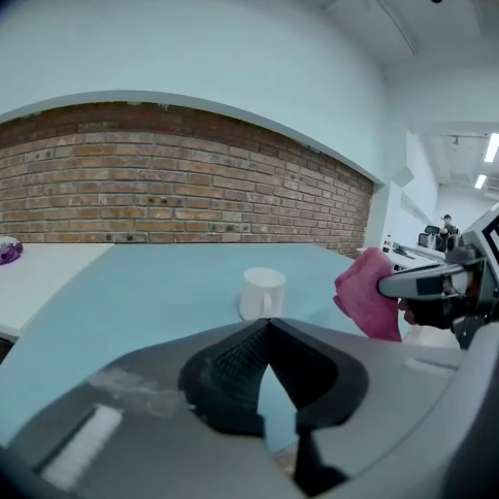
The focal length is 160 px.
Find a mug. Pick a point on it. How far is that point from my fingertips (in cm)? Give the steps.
Where the fingertips would meet: pixel (271, 311), depth ≈ 11.0 cm
Mug: pixel (263, 293), depth ≈ 26.1 cm
Forward = object depth − fingertip depth = 26.1 − 11.0 = 15.1 cm
Right of the fingertips ≈ -0.4 cm
Down from the fingertips ≈ 3.9 cm
Distance = √(forward² + right² + down²) = √(15.1² + (-0.4)² + 3.9²) = 15.6 cm
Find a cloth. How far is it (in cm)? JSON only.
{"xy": [368, 295], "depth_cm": 17.5}
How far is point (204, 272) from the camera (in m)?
0.474
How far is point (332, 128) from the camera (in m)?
0.831
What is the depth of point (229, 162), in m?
0.744
